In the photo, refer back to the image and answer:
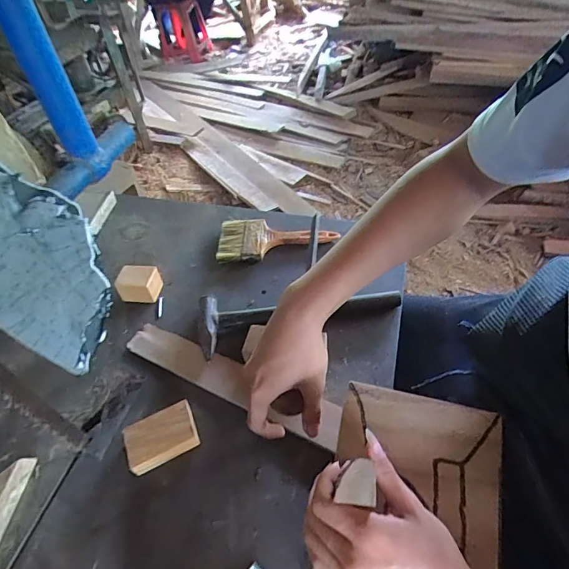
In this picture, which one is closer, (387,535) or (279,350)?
(387,535)

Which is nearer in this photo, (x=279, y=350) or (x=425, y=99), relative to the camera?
(x=279, y=350)

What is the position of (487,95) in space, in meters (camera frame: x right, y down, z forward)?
(1.122, -1.043, 2.221)

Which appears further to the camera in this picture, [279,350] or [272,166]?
[272,166]

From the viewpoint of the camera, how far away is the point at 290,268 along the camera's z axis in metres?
0.60

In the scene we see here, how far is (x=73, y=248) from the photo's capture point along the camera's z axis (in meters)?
0.32

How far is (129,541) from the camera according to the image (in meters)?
0.38

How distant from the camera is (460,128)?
222.8 centimetres

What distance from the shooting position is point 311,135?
91.20 inches

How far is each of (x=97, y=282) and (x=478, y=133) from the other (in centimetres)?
36.9

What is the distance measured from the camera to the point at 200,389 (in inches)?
18.92

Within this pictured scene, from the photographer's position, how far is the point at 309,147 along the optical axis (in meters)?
2.22

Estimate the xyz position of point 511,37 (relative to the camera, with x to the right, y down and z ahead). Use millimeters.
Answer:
(1079, -1177, 1914)

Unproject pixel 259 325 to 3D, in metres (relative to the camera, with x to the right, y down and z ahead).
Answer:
(-0.032, 0.052, 0.504)

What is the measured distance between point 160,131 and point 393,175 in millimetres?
1462

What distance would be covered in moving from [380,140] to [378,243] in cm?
206.9

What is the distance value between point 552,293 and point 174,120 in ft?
8.64

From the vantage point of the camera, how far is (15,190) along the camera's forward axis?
0.32 metres

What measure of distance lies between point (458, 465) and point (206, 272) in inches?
16.58

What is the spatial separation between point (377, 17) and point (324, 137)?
62.5cm

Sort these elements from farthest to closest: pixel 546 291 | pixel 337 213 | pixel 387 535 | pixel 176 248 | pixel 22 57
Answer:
pixel 337 213 → pixel 176 248 → pixel 546 291 → pixel 22 57 → pixel 387 535

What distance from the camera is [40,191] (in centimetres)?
33.3

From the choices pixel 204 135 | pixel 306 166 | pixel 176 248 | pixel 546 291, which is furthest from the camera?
pixel 204 135
